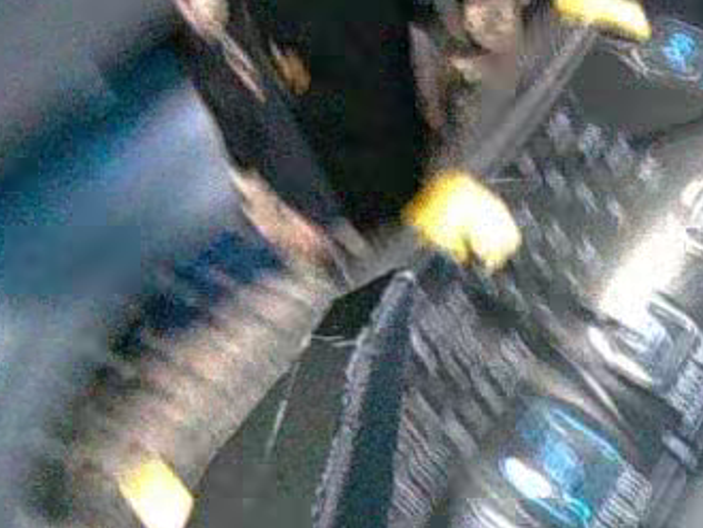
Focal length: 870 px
which is deeper the point at column 346, row 380 or the point at column 77, row 103
a: the point at column 77, row 103
b: the point at column 346, row 380
a
Quick one: depth of the point at column 1, row 354?
a: 652 mm
b: 453 mm
b
What's the distance between the point at column 52, row 269 and the point at column 124, row 154?
a: 15 mm
b: 25 mm
c: 67 mm
d: 41 mm
c
